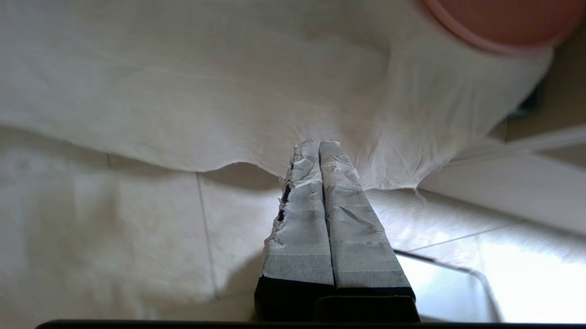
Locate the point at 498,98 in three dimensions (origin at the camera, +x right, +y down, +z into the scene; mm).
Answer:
(224, -77, 323)

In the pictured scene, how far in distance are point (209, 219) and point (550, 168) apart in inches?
24.99

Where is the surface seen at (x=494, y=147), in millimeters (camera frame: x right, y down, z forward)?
(273, -29, 402)

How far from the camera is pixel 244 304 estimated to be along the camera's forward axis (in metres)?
0.703

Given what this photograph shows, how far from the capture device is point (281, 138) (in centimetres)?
35.5

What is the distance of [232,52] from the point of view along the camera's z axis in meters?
0.283

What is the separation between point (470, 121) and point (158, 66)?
13.57 inches

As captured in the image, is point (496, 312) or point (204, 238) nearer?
point (496, 312)

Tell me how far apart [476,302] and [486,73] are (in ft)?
1.392

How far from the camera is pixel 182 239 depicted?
0.671 metres

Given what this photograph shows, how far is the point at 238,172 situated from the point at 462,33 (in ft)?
1.774

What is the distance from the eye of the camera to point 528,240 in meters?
0.864

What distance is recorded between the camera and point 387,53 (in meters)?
0.299

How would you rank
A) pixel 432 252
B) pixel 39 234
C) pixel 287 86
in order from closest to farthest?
pixel 287 86 < pixel 39 234 < pixel 432 252

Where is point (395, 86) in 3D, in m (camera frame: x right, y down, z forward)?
(0.107, -0.087, 0.312)

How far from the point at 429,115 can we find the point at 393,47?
3.57 inches

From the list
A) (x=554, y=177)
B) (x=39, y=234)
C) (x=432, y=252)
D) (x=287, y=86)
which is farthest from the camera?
(x=432, y=252)

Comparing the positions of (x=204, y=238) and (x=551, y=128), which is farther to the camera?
(x=204, y=238)

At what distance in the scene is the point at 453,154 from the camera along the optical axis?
0.386m

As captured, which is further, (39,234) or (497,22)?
(39,234)

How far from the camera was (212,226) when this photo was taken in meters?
0.693

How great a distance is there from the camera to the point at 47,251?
58.8 centimetres

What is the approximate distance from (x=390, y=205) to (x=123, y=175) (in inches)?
24.69
